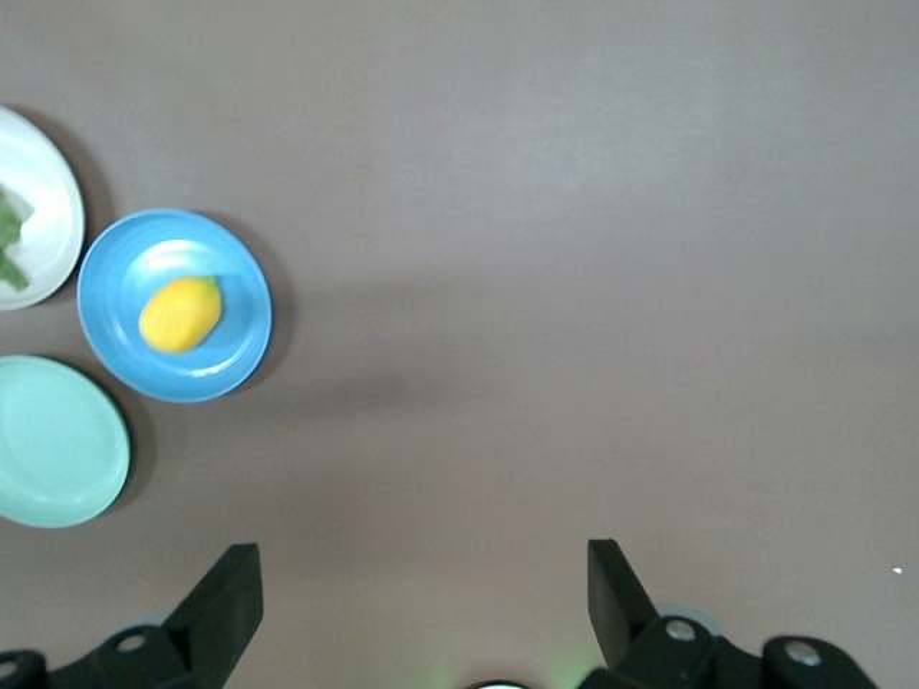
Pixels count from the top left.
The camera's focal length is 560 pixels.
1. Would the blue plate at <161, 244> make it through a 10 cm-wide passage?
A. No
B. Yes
A
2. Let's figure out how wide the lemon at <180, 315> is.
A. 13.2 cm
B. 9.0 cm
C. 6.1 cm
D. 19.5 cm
C
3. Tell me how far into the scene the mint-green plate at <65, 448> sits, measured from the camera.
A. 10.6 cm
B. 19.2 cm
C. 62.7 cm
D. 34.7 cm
C
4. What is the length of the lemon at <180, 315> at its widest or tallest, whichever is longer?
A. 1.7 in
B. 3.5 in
B
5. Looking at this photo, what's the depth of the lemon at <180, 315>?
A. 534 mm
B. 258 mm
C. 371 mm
A
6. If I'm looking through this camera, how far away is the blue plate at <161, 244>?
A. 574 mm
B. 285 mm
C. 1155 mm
A
